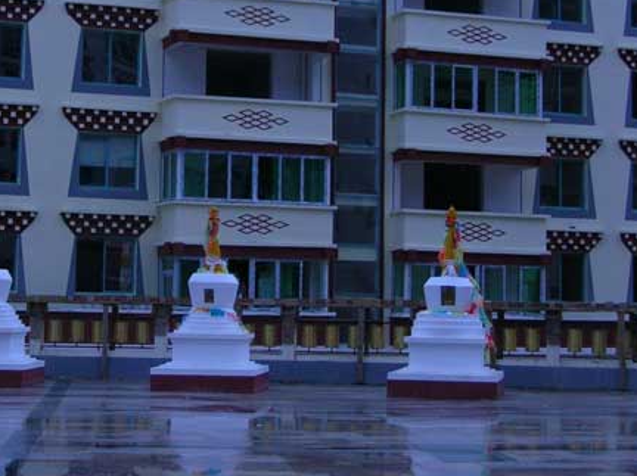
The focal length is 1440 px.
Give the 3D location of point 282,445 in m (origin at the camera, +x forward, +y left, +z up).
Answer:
(16.22, 0.41, -2.32)

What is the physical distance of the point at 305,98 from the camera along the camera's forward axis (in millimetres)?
44017

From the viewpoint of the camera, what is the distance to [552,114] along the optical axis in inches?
1883

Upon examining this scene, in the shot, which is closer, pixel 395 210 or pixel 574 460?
pixel 574 460

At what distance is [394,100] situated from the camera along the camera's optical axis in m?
45.0

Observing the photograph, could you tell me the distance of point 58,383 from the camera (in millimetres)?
28432

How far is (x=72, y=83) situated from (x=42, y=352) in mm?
12534

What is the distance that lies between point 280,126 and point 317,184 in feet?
6.87

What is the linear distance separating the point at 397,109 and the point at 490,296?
6.45 meters

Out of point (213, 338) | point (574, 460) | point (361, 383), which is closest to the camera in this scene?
point (574, 460)

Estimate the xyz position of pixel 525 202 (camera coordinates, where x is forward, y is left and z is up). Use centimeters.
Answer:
(4641, -660, 114)

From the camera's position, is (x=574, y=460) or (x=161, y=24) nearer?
(x=574, y=460)

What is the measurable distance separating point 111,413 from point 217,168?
72.4 ft

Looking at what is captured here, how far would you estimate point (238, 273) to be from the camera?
1675 inches

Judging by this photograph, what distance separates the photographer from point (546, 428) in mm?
19558

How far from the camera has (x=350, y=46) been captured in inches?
1782

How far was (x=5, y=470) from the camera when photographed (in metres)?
13.3

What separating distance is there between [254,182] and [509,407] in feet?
64.7

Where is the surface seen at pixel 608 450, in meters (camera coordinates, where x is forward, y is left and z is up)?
(16.49, -3.23, -2.37)

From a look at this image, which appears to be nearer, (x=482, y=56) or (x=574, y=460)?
(x=574, y=460)

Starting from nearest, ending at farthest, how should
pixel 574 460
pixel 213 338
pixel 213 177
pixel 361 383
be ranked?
pixel 574 460 → pixel 213 338 → pixel 361 383 → pixel 213 177

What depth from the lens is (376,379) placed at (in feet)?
104

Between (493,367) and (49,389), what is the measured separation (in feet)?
29.0
